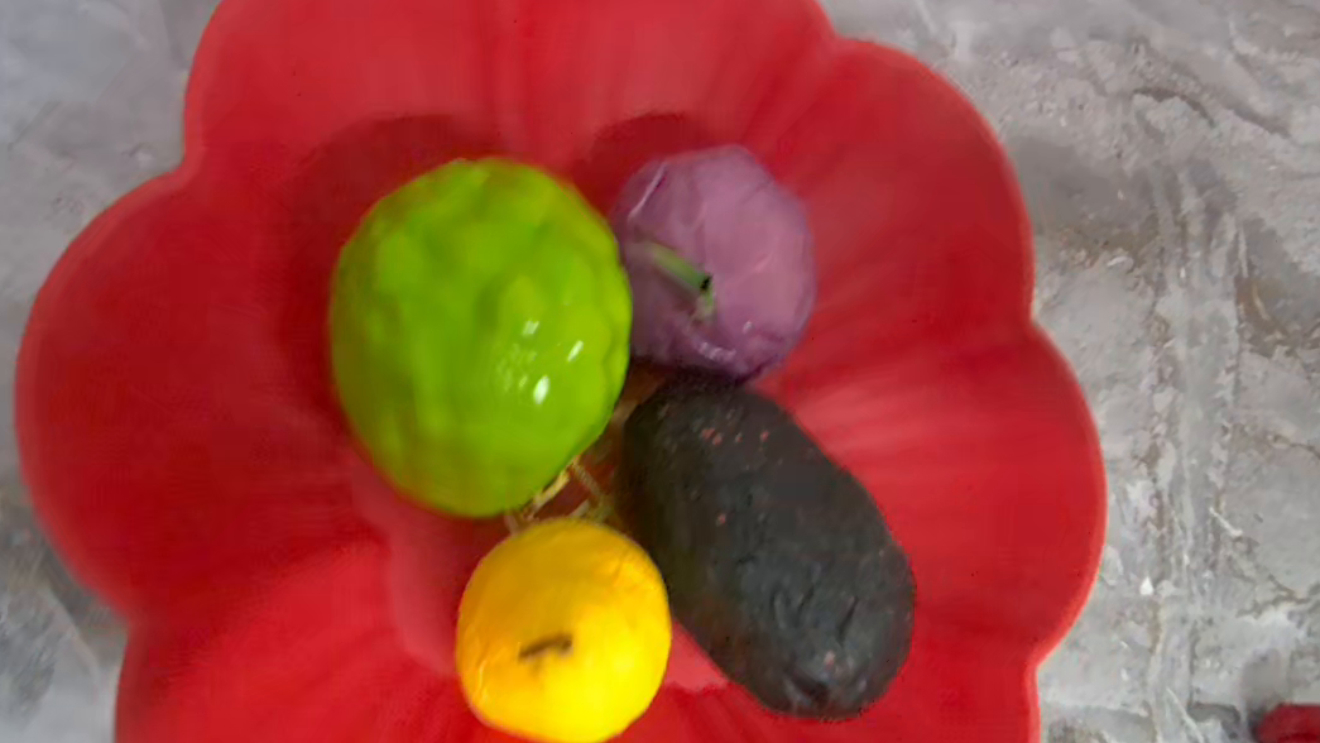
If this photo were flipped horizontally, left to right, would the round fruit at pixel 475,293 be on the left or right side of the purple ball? right
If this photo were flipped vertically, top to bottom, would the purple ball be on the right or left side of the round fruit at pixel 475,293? right
